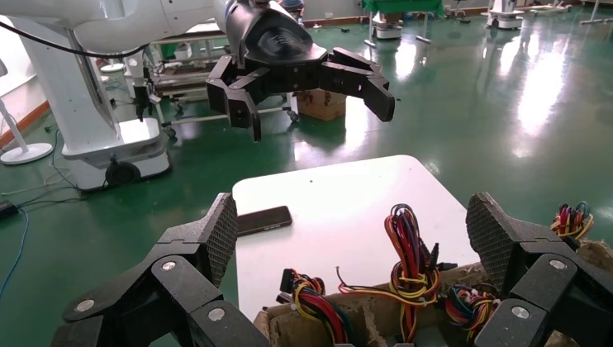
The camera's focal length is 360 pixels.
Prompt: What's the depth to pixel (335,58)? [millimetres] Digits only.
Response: 328

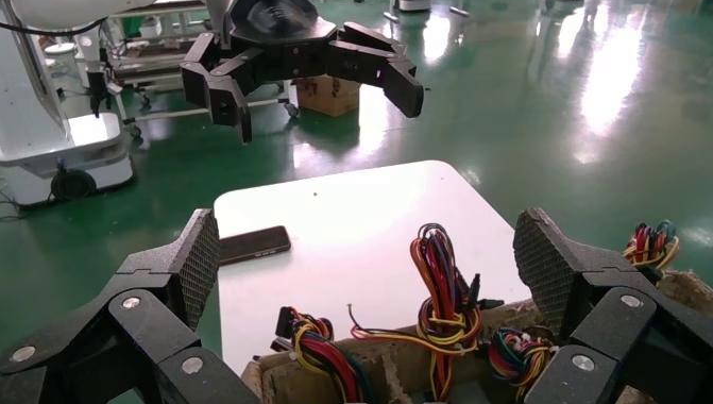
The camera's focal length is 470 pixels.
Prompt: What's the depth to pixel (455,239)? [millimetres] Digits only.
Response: 921

